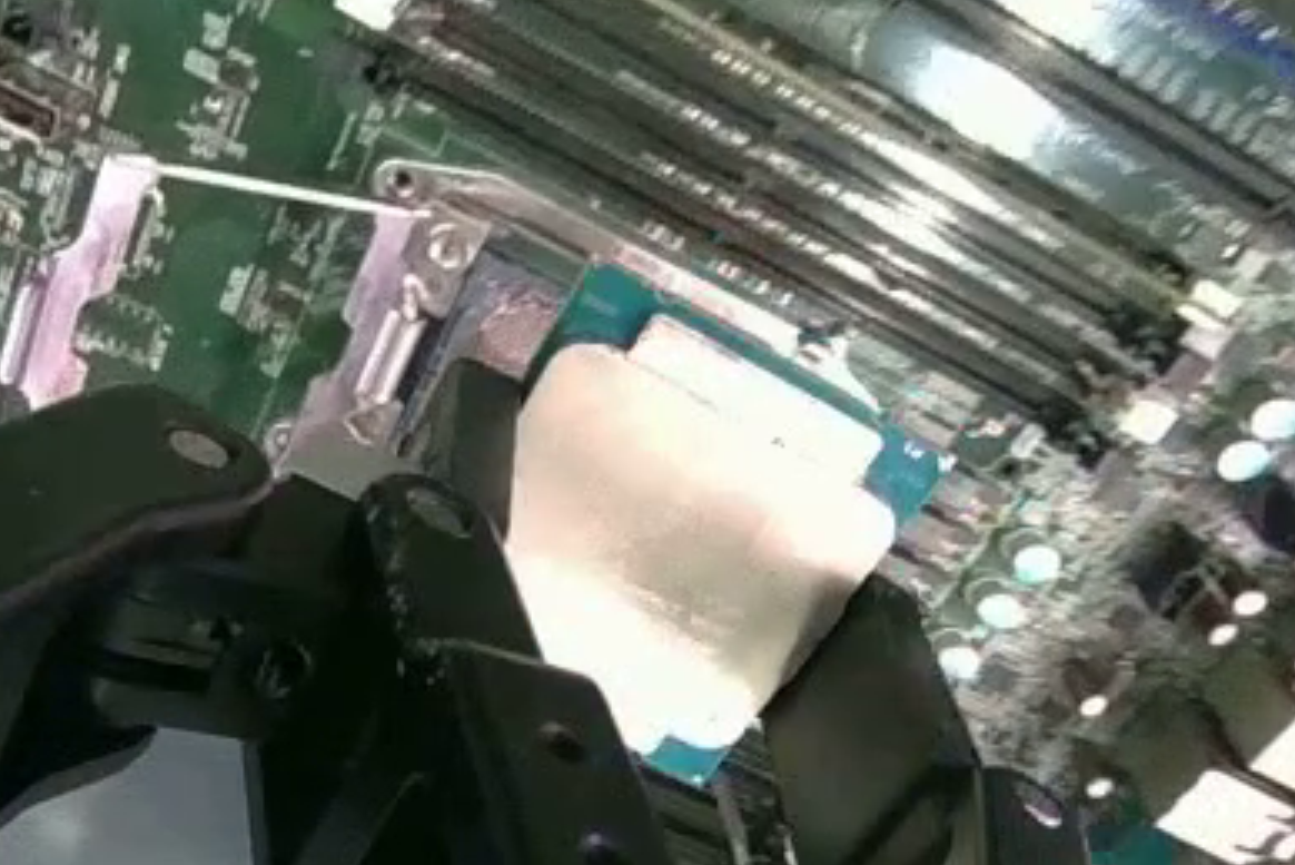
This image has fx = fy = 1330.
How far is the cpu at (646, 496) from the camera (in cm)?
14.7
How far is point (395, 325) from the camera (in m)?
0.240
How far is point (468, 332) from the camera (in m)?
0.242
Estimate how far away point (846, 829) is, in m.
0.134
